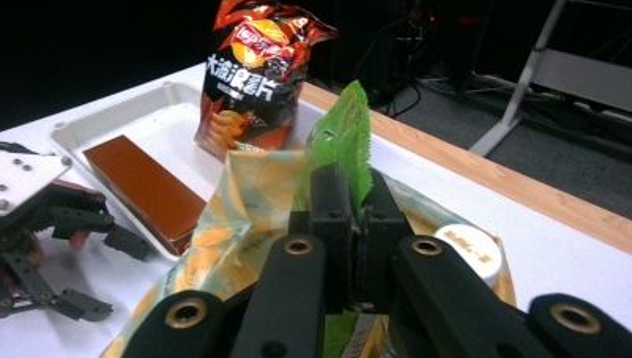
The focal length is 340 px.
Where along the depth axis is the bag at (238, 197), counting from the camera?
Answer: Depth: 252 millimetres.
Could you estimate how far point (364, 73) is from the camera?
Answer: It's about 1723 millimetres away.
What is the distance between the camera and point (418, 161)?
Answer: 465 millimetres, roughly.
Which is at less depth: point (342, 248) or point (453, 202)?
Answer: That's point (342, 248).
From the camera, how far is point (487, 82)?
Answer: Roughly 2007 millimetres from the viewpoint.
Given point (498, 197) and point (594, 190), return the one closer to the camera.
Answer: Point (498, 197), by the look of it.
